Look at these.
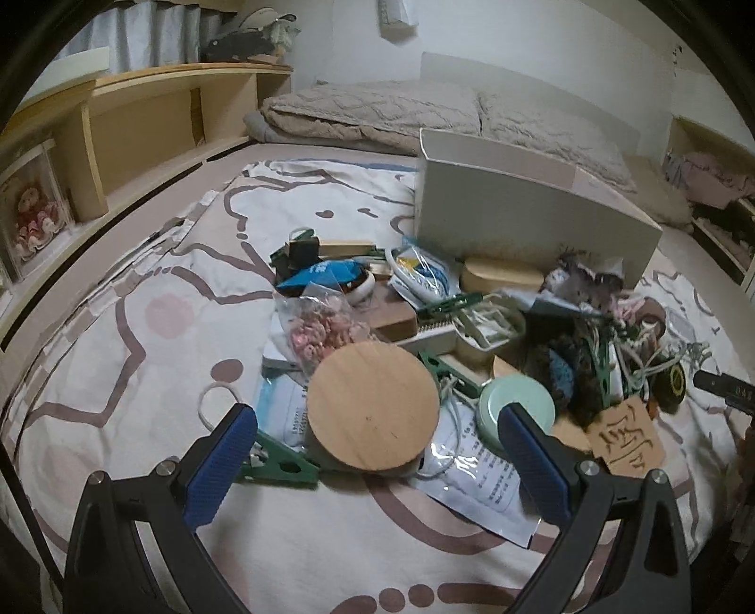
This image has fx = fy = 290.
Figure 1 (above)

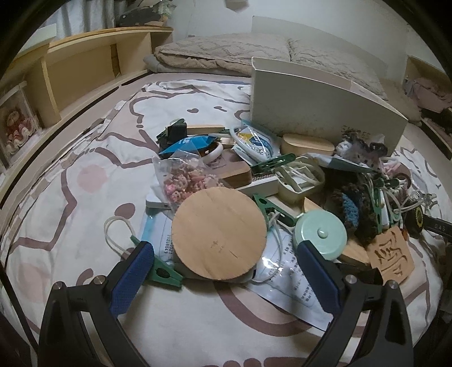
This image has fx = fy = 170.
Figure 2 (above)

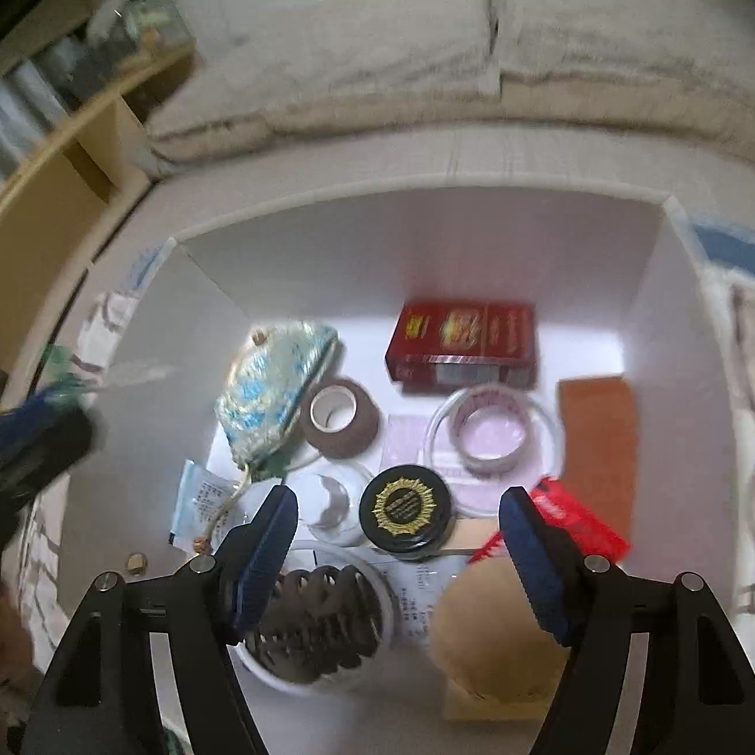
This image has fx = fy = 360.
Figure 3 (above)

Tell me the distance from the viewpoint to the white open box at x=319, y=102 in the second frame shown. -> 7.5 in
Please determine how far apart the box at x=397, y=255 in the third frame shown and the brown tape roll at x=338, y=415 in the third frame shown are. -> 4.1 in
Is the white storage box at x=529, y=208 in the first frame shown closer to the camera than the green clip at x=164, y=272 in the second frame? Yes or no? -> no
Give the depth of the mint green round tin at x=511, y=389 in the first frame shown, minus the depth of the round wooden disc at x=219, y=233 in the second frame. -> 1.7 in
